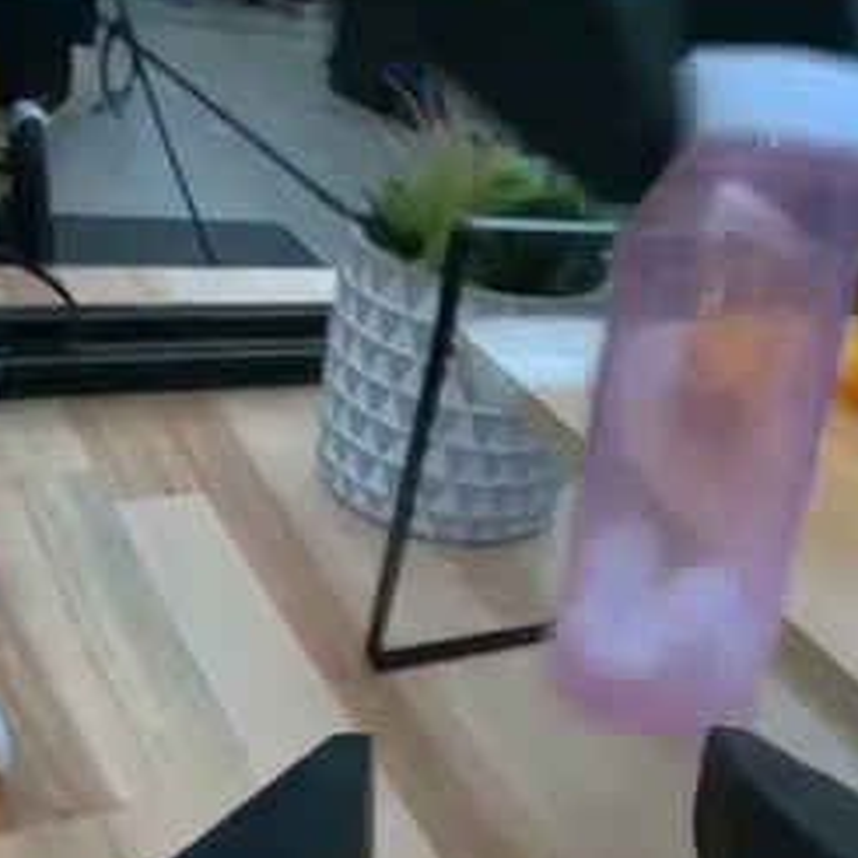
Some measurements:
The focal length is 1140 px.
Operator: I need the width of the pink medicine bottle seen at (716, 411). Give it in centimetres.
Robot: About 2.2 cm.
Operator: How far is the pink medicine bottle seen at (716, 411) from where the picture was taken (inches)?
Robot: About 4.2 in.
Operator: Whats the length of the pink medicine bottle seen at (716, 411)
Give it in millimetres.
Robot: About 65 mm.
